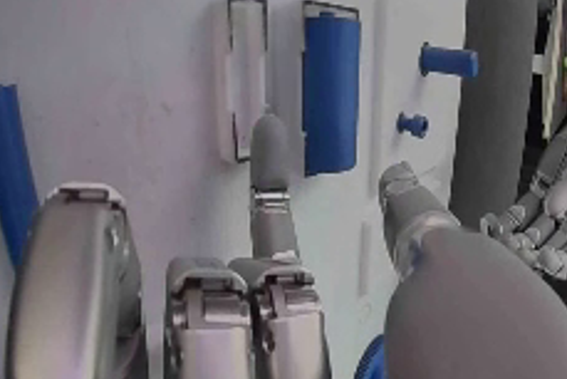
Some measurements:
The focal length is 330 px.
> Is the blue cylinder at column 333, row 40 more than 4 cm wide, edge to edge? Answer in JSON.
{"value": false}
> Could you estimate how far the blue cylinder at column 333, row 40 is from the camera in centimetres? Answer in JSON.
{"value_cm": 13}
